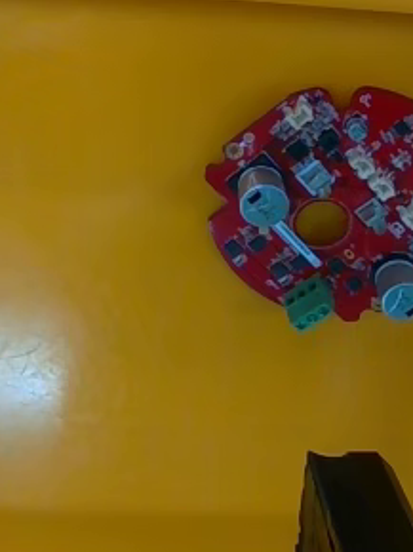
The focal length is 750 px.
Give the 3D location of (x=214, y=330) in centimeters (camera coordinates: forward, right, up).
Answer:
(30.1, 0.3, -2.0)

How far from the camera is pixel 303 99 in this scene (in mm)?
243

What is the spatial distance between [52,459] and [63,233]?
0.345ft

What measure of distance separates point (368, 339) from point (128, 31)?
15.5 centimetres

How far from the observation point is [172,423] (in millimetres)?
322

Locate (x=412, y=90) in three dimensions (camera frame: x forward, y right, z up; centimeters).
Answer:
(25.9, 7.1, 6.4)

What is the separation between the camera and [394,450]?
0.341 m

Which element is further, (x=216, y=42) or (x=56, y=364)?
(x=56, y=364)

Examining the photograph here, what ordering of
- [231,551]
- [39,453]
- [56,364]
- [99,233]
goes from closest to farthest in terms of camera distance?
[99,233] < [56,364] < [39,453] < [231,551]

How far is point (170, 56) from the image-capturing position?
242 millimetres

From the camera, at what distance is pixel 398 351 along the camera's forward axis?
315mm

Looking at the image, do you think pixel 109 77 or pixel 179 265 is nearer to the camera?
pixel 109 77

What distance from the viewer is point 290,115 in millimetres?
242

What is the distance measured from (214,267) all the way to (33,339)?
75mm

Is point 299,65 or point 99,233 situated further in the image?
point 99,233

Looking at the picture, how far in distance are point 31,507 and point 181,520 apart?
6.5cm

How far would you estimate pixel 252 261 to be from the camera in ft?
0.922

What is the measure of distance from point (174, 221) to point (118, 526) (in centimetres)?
14.8

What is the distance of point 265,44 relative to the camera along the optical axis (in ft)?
0.801

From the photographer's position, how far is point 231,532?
35.5 centimetres

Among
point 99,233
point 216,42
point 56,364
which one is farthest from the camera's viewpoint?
point 56,364

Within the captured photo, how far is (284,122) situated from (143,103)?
48 millimetres

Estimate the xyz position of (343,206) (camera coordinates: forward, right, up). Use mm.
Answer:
(266, 48, 25)
